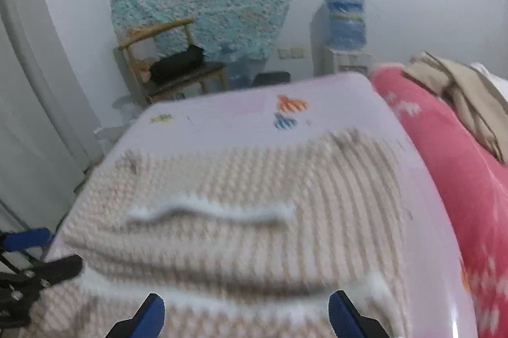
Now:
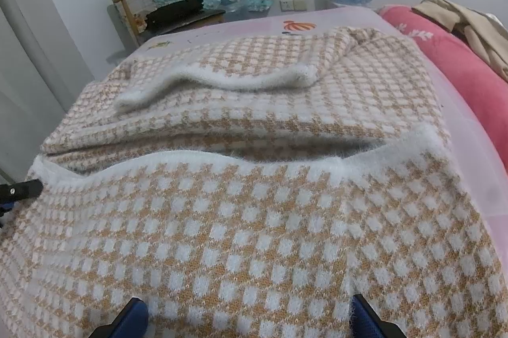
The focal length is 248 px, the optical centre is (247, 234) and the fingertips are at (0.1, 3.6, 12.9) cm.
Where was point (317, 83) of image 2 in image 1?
[295, 218]
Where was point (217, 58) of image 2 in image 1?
[212, 185]
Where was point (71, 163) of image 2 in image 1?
[92, 262]
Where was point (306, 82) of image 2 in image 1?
[285, 223]
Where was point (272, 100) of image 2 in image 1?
[255, 243]
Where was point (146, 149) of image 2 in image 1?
[157, 278]
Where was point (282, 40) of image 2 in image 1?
[270, 154]
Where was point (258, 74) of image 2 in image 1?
[247, 203]
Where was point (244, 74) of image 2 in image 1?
[235, 202]
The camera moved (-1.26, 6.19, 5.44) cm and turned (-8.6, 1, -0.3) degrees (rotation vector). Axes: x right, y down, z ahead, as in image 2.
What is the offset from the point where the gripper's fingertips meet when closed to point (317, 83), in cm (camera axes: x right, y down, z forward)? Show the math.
Same point in image 1: (295, 218)
Lens distortion: too large to triangulate
Depth by eye ≈ 14.4 cm
Right of the camera ≈ 5.0 cm
Down from the camera ≈ -10.6 cm
Offset = (right, down, depth) - fingertips = (5.0, -10.6, 14.4) - (0.1, 3.6, 12.9) = (4.9, -14.2, 1.5) cm
Would the fingertips close on that exact spot? no
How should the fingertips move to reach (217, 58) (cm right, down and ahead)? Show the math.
Same point in image 1: (212, 185)
Lens distortion: too large to triangulate
Depth by eye ≈ 17.4 cm
Right of the camera ≈ -2.5 cm
Down from the camera ≈ -15.3 cm
Offset = (right, down, depth) - fingertips = (-2.5, -15.3, 17.4) - (0.1, 3.6, 12.9) = (-2.6, -18.9, 4.5) cm
Would the fingertips close on that exact spot? no
